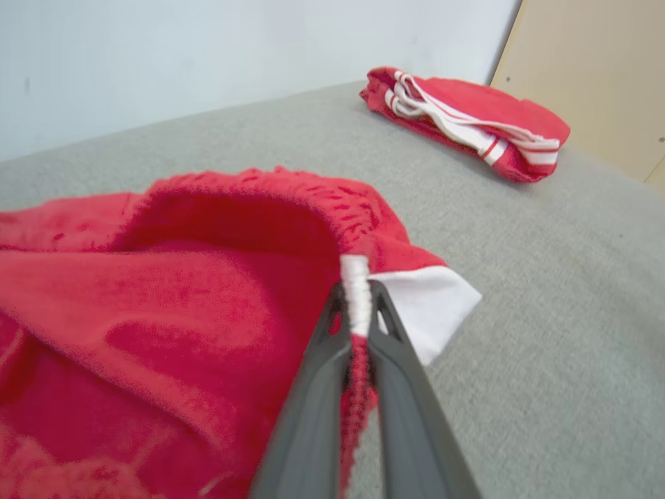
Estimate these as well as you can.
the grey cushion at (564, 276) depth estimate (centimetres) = 21
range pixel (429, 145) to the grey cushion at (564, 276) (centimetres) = 17
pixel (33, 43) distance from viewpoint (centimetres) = 35
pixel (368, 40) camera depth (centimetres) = 69
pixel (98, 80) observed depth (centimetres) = 41
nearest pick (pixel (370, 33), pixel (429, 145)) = pixel (429, 145)
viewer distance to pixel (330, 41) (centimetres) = 62
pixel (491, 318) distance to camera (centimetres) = 17
